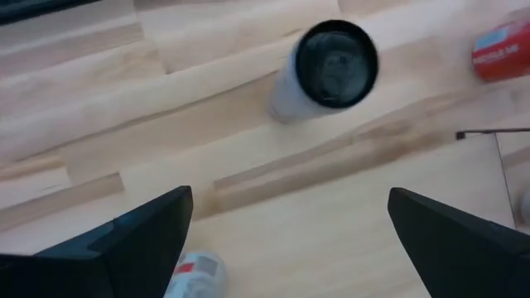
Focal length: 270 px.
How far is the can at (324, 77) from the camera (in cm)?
16.8
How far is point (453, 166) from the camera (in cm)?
29.2
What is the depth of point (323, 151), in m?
0.326
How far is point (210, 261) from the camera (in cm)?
24.7
